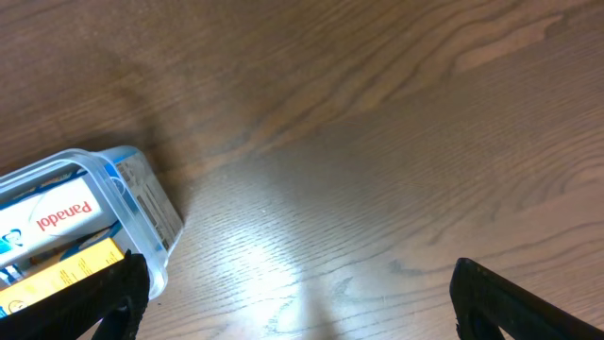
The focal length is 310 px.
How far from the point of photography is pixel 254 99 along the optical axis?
31.1 centimetres

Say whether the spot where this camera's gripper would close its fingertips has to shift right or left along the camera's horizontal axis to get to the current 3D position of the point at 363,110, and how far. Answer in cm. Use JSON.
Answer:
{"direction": "right", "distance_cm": 6.8}

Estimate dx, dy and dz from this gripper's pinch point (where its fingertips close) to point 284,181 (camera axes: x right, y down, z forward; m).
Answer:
(-0.016, -0.021, 0.239)

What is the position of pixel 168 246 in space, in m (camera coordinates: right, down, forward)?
(-0.125, 0.074, 0.290)

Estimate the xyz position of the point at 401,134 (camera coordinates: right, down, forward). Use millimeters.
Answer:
(110, -37, 329)

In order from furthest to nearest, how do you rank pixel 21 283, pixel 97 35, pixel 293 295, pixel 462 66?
pixel 293 295
pixel 462 66
pixel 97 35
pixel 21 283

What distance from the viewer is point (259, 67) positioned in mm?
304

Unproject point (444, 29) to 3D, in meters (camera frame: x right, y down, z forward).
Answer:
(0.147, -0.140, 0.306)

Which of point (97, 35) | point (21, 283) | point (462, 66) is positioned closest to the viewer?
point (21, 283)

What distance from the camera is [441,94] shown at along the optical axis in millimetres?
321

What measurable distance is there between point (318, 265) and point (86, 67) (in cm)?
31.9

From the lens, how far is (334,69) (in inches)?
12.15

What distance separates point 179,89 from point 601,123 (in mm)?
460

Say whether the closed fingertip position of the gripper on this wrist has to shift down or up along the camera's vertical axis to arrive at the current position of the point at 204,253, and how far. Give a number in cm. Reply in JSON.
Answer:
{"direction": "down", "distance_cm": 6.2}

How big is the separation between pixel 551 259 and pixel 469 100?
23.5 centimetres

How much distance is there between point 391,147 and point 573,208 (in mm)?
242

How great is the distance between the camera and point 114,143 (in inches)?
12.30

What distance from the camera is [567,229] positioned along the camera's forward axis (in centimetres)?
37.0

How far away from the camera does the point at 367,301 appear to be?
377 millimetres

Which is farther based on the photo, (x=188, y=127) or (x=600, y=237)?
(x=600, y=237)

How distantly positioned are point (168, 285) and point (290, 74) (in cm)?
27.6

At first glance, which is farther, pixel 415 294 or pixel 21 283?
pixel 415 294

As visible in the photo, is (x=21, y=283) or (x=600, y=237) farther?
(x=600, y=237)

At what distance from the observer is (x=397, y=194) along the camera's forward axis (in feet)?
1.133

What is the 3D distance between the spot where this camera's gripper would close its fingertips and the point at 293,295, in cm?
29.7

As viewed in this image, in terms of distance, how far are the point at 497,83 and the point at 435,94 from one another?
6.9 cm

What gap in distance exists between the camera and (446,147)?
0.336m
